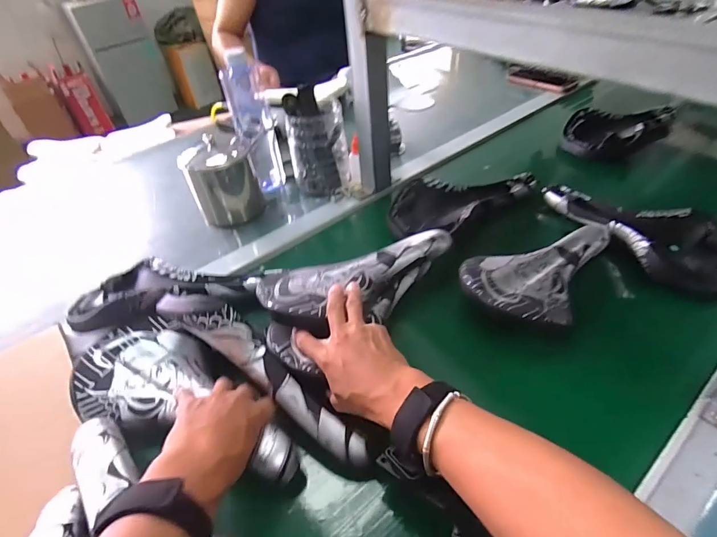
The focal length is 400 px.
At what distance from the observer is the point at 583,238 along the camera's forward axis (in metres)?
0.546

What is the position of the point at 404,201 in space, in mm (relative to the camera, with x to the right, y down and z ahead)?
(74, -108, 640)

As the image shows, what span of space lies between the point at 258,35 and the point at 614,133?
3.463 feet

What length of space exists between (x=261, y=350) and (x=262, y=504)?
0.144 meters

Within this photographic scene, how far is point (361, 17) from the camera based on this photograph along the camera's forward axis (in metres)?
0.523

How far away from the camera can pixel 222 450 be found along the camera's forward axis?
0.297m

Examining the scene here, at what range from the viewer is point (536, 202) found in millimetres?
681

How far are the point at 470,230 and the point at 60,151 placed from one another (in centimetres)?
157.1

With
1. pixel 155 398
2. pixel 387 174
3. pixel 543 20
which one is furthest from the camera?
pixel 387 174

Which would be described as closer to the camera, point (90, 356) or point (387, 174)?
point (90, 356)

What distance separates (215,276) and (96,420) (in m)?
0.226

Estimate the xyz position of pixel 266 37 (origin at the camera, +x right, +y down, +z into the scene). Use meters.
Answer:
(-0.282, -0.712, 1.237)

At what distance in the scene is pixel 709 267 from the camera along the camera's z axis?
49.6 centimetres

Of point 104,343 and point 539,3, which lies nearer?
point 539,3

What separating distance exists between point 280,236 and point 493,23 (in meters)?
0.491

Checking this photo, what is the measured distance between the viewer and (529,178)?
2.230 ft

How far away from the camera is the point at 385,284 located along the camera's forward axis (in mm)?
492

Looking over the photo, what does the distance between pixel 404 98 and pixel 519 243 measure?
1.735ft

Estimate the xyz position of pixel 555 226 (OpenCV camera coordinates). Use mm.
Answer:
(332, -71, 677)

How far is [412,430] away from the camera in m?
0.294

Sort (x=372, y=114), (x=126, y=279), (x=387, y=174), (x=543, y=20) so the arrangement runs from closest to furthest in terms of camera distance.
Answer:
(x=543, y=20) < (x=126, y=279) < (x=372, y=114) < (x=387, y=174)

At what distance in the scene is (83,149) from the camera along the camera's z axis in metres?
1.511

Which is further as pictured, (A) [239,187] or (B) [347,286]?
(A) [239,187]
